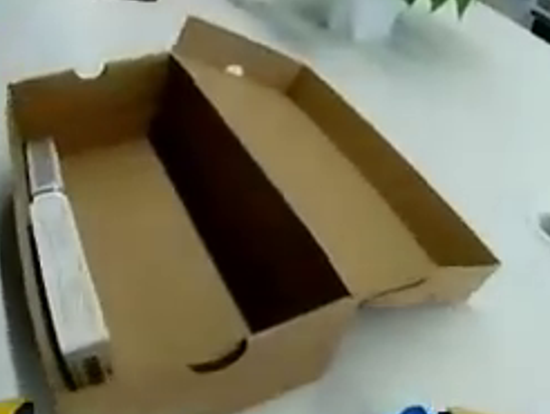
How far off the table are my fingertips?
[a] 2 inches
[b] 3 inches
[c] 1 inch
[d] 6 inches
d
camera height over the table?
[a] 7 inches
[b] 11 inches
b
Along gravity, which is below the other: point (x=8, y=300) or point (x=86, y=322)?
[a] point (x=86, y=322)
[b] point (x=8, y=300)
b
